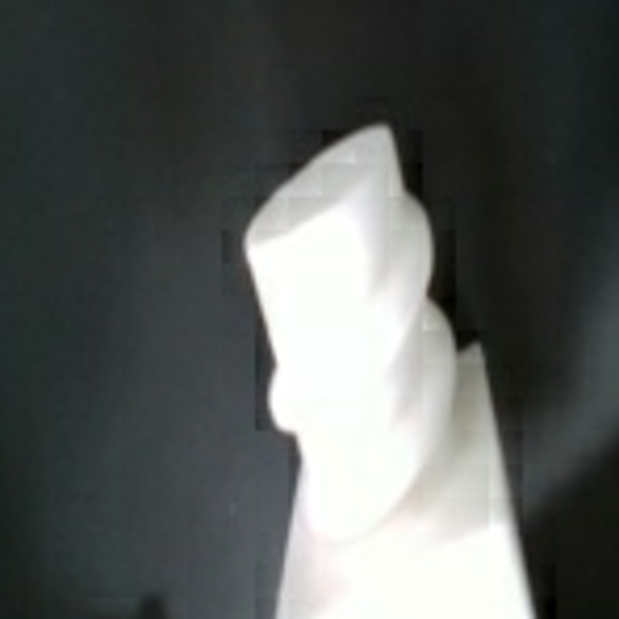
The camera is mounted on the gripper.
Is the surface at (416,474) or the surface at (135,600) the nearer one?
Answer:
surface at (416,474)
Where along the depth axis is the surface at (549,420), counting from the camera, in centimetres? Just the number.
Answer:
10.4
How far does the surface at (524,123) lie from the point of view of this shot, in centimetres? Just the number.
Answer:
9.5
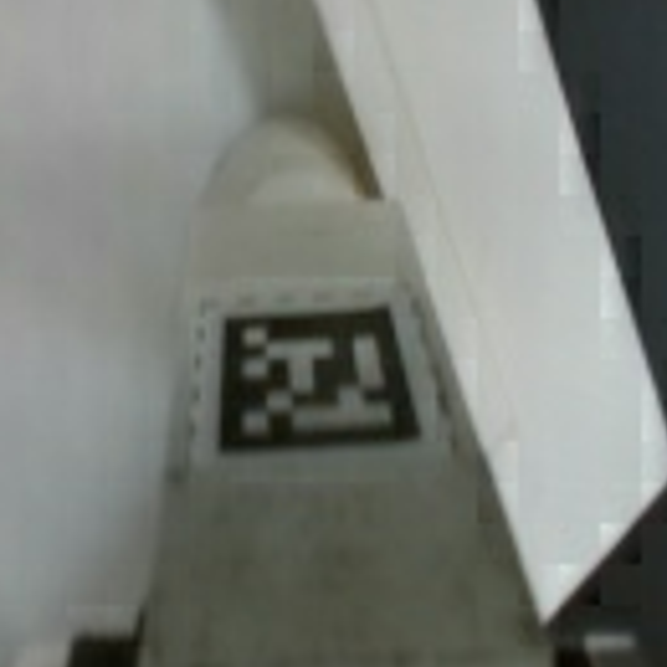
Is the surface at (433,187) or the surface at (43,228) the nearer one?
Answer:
surface at (433,187)
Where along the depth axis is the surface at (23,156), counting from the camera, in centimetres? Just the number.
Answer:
14.2
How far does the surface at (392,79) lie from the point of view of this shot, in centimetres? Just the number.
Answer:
12.1
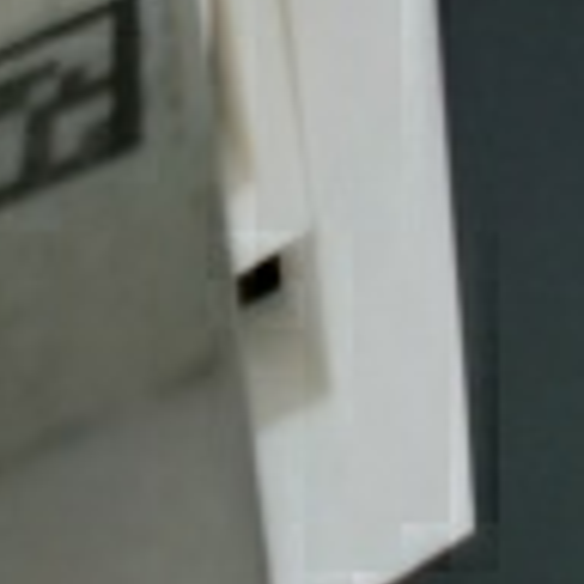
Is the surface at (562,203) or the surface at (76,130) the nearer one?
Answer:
surface at (76,130)
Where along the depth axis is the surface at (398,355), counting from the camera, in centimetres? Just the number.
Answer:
14.6
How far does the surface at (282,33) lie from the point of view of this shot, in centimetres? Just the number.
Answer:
13.3
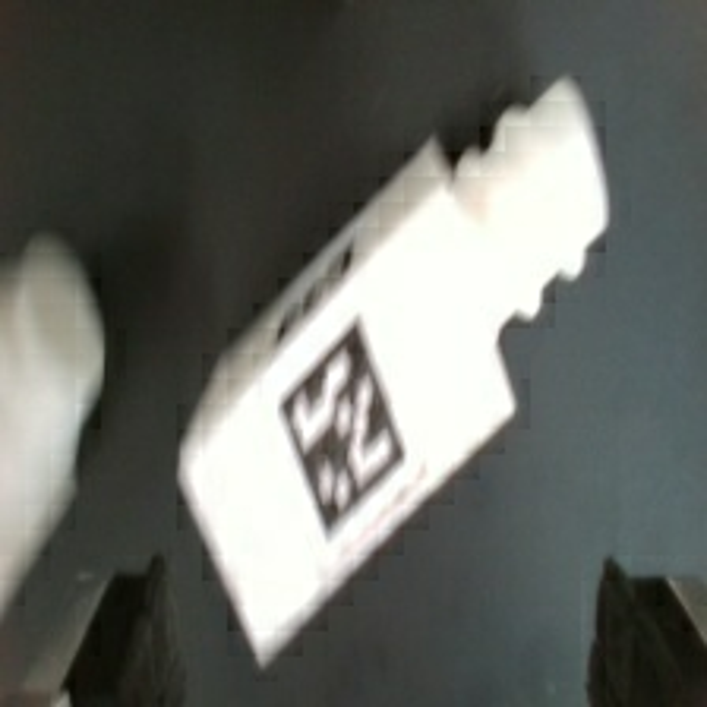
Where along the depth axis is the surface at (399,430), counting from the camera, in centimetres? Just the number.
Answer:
10.5
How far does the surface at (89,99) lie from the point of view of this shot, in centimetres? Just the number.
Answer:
12.2
